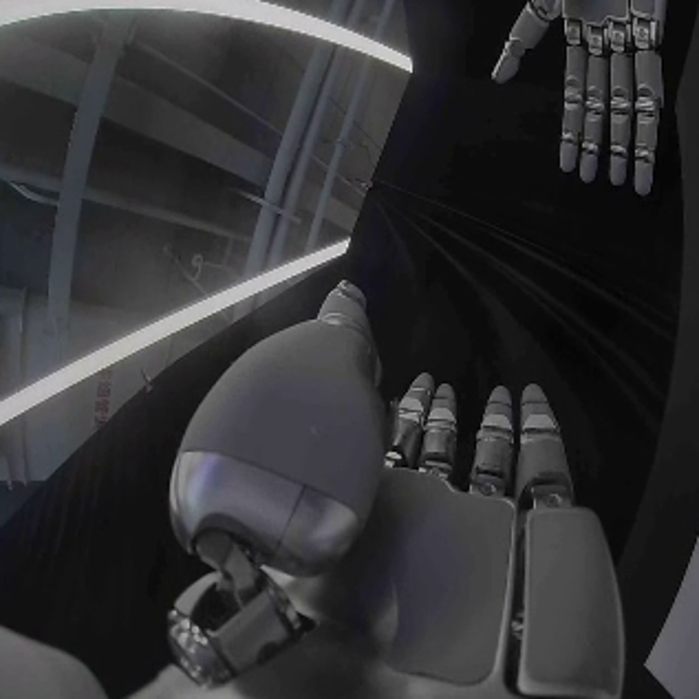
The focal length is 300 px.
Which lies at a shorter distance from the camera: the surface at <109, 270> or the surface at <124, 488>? The surface at <124, 488>.
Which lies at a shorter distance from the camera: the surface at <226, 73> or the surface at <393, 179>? The surface at <393, 179>.
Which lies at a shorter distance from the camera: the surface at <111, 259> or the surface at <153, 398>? The surface at <153, 398>.
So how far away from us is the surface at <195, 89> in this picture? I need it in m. 1.60 meters.
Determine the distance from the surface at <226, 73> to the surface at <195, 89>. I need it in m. 0.26 meters.
